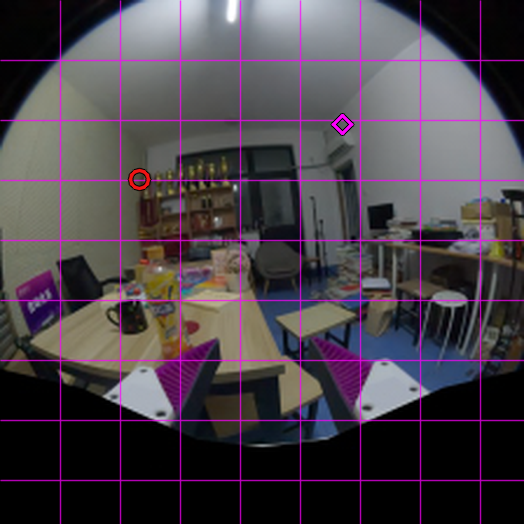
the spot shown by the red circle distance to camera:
10.9 ft.
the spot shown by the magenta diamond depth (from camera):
9.8 ft.
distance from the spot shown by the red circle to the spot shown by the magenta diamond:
13.4 ft.
